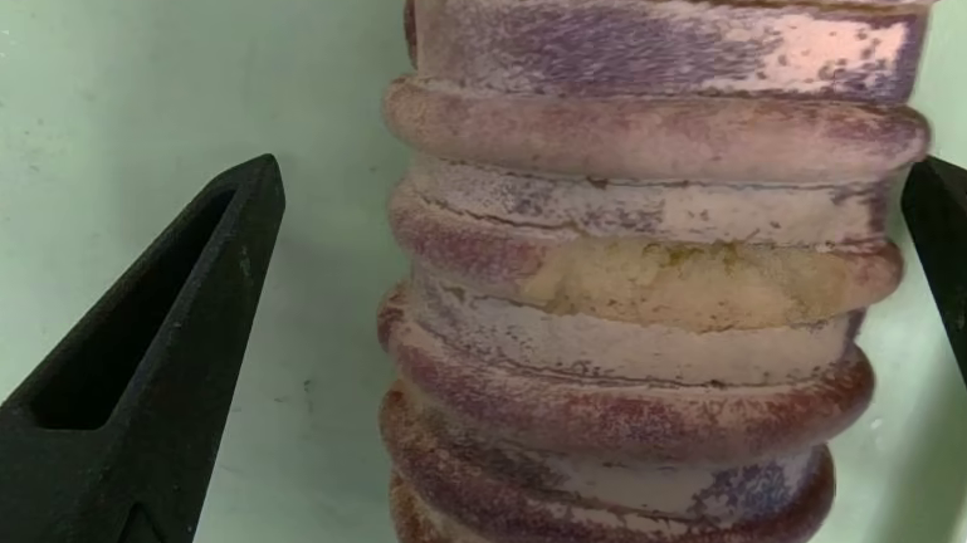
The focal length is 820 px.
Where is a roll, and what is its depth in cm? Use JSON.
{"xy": [665, 49], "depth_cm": 8.3}
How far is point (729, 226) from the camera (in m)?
0.088
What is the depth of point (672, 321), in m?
0.091
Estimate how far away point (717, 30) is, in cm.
8.2
